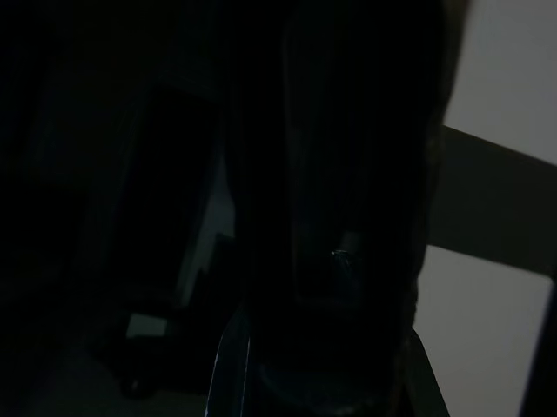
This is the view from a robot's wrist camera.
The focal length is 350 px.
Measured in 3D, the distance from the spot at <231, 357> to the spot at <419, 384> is 3.7 centimeters.
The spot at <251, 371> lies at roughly 6.2 centimeters from the camera.
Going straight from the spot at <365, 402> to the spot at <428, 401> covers 1.2 centimeters.
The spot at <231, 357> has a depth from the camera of 6.0 centimeters.
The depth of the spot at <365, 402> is 6.3 centimeters.
